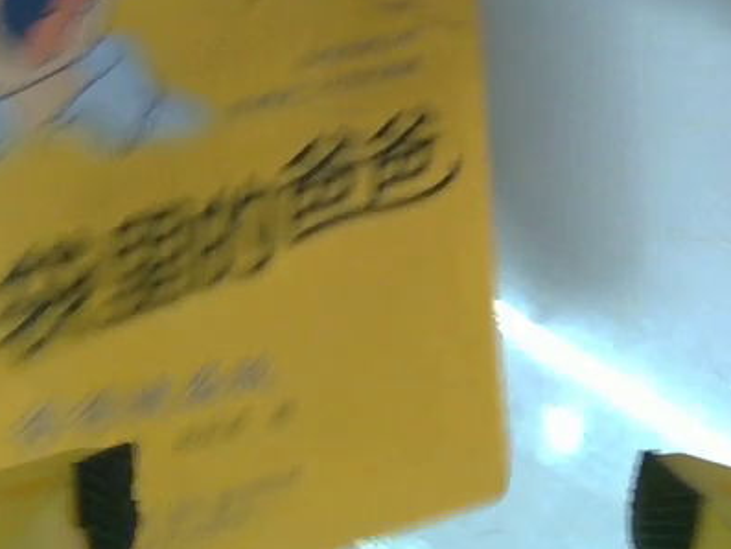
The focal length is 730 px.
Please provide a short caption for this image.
Blurred yellow cover with Chinese lettering
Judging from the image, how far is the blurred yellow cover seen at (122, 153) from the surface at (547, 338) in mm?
130 millimeters.
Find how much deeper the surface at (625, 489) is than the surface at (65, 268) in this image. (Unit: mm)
89 millimeters.
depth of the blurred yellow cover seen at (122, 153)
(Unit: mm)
109 millimeters.
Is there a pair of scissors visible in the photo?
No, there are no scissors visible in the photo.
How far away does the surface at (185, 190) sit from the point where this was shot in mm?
114 millimeters.
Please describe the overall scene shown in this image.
A yellow book or similar flat item with large dark Chinese characters and part of a colourful illustration fills much of the view, blurred by motion. Beside it is a pale, glossy surface with bright reflections. Yellow and black gripper tips appear at the lower left and lower right edges.
